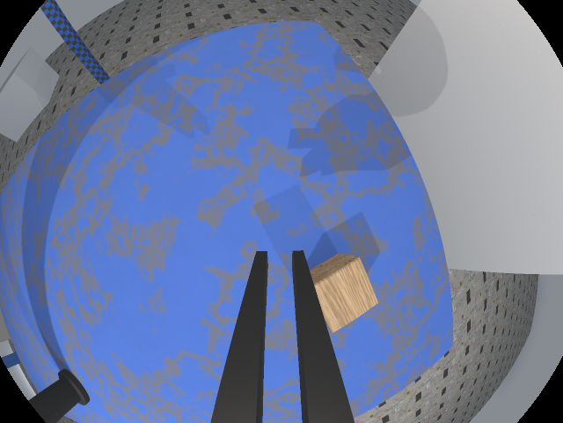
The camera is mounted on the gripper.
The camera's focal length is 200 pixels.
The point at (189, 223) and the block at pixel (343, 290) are one hundred seventy-four millimetres apart.
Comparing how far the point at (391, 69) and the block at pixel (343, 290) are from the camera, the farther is the point at (391, 69).
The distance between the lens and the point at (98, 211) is one hundred ninety millimetres.
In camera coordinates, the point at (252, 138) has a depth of two hundred twenty-six millimetres.
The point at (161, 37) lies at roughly nine hundred fifty-six millimetres from the camera.
